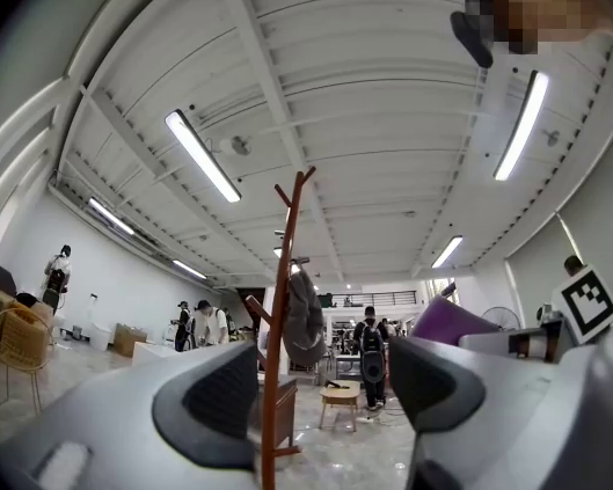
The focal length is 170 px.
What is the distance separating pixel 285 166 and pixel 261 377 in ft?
7.025

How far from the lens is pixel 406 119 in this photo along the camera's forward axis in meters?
1.289

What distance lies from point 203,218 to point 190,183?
0.618 meters

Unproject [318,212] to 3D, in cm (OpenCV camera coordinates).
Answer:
(15.3, -44.2, 234.5)

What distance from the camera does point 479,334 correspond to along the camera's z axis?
13.0 centimetres

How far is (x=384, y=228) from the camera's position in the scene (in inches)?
107.15

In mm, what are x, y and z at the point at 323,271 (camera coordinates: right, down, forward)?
(435, 674, 4349)

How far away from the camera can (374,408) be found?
1.837 metres

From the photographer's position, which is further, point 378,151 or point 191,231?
point 191,231

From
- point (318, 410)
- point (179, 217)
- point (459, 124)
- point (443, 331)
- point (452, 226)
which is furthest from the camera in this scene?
point (179, 217)

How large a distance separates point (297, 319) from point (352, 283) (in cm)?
408.5

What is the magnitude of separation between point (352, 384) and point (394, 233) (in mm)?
2511

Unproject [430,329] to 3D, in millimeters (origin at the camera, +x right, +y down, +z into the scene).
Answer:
(156, 107, 174)

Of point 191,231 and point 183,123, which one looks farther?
point 191,231

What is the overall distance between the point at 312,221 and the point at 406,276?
9.802 feet

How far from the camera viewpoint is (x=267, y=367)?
1.145 ft

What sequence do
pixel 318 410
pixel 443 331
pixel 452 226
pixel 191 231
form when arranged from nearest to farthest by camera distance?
1. pixel 443 331
2. pixel 318 410
3. pixel 452 226
4. pixel 191 231

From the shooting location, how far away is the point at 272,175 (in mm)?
2063

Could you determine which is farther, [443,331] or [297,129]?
[297,129]

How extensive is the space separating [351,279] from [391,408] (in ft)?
9.569

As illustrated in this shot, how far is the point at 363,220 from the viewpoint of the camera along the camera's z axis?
102.82 inches

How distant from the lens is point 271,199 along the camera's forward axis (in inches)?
95.70

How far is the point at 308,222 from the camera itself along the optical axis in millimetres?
2792
